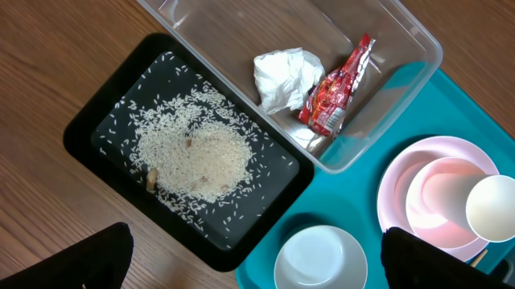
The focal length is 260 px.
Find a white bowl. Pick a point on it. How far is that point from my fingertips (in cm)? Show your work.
Where the fingertips would meet: pixel (255, 237), depth ≈ 9.5 cm
White bowl: pixel (321, 258), depth ≈ 37.1 cm
Forward = object depth − fingertip depth = 37.1 − 9.5 = 27.6 cm
Right of the fingertips ≈ 9.1 cm
Down from the fingertips ≈ 12.8 cm
Straight-line distance = √(forward² + right² + down²) = √(27.6² + 9.1² + 12.8²) = 31.8 cm
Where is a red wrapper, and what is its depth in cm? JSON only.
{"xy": [338, 89], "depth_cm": 33.8}
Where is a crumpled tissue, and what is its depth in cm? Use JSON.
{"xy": [283, 76], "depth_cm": 31.8}
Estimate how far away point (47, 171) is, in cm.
34.9
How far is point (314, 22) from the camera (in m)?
0.364
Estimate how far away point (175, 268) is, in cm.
36.5
